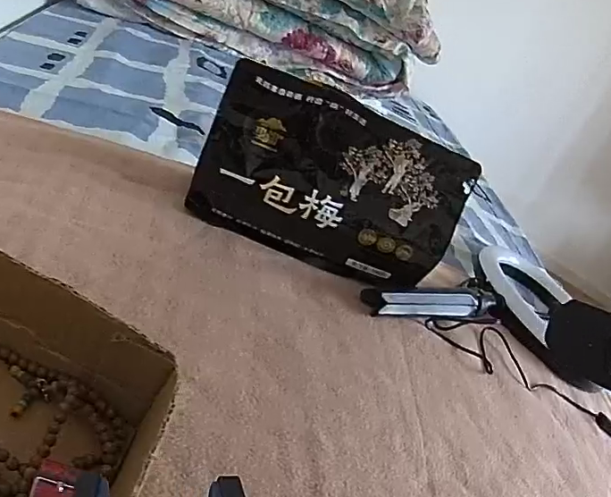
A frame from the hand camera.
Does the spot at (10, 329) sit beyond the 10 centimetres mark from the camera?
Yep
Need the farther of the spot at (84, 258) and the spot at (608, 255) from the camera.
The spot at (608, 255)
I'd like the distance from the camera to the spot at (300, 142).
45.4 centimetres
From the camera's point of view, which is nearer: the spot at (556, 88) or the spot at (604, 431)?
The spot at (604, 431)
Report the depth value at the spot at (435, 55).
110.7 centimetres
